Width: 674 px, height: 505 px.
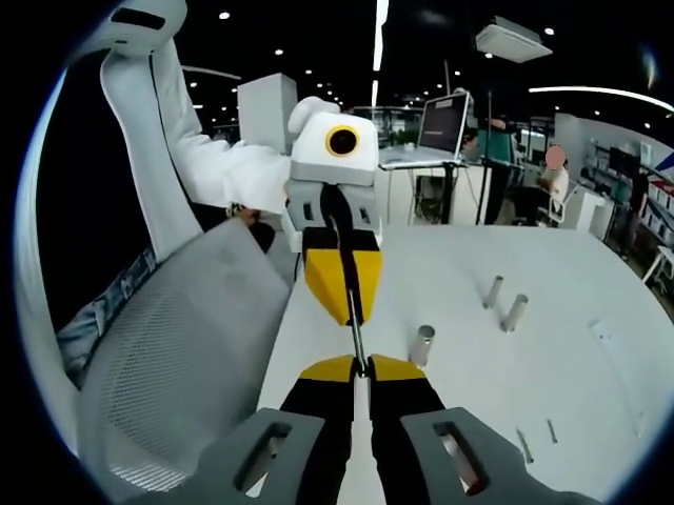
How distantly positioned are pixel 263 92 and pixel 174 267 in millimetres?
5259

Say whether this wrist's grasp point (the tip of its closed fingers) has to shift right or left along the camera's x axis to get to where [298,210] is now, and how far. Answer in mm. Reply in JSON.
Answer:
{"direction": "left", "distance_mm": 42}

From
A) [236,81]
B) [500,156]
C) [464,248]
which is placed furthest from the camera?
[236,81]

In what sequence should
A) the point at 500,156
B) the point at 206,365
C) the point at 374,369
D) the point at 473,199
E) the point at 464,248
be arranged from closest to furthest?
the point at 374,369
the point at 206,365
the point at 464,248
the point at 500,156
the point at 473,199

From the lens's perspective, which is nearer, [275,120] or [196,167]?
[196,167]

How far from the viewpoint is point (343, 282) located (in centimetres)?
12.4

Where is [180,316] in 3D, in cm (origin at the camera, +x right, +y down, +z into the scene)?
(-20.4, 7.0, 20.4)

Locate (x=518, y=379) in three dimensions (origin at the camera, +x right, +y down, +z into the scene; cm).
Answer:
(22.3, 16.2, 20.1)

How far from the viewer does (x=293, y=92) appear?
407.1 centimetres

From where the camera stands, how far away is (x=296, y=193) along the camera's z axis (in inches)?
6.83

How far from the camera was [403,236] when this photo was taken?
0.555 meters

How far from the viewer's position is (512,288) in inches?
13.94

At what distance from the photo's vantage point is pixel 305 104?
162mm

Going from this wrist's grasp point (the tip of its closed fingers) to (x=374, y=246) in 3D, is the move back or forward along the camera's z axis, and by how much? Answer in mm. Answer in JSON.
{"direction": "forward", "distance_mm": 28}

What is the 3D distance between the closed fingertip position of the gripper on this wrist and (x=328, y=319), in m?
0.214

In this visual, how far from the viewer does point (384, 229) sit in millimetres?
593

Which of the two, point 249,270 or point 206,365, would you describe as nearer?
point 206,365

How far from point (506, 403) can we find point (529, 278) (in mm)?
309

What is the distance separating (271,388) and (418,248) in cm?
41.4

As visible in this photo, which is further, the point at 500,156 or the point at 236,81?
the point at 236,81

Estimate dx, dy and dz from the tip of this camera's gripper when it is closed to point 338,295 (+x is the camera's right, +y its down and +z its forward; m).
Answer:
(-0.011, -0.041, -0.005)

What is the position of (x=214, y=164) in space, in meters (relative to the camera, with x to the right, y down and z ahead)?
(-0.211, -0.144, 0.277)

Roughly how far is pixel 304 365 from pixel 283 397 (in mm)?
53

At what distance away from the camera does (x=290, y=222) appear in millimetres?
154

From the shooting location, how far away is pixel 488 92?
1159 millimetres

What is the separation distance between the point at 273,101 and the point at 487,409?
5.317m
